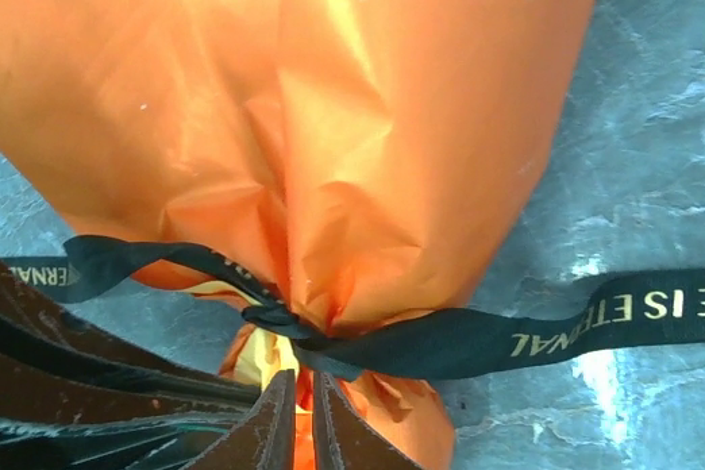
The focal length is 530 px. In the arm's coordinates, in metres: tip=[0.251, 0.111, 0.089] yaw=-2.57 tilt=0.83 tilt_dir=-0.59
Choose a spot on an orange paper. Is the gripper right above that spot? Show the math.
Orange paper: pixel (347, 138)
Spot straight below the gripper: (330, 366)
Gap right in the image ≈ 0.016 m
Gap up in the image ≈ 0.064 m
Image right, in the arm's axes = (cos(yaw), sin(yaw)) = (cos(-2.57), sin(-2.57)) = (-0.841, -0.541)
Image up, in the arm's axes = (-sin(yaw), cos(yaw)) = (0.541, -0.841)
Move = gap right × image right + gap up × image up = 0.016 × (-0.841, -0.541) + 0.064 × (0.541, -0.841) = (0.021, -0.062) m
Goal = tip + move = (0.251, 0.111) + (0.021, -0.062) = (0.272, 0.049) m
Distance to move = √(0.021² + (-0.062)²) = 0.065 m
Lined up (within 0.02 m)? 0.065 ≥ 0.02, so no
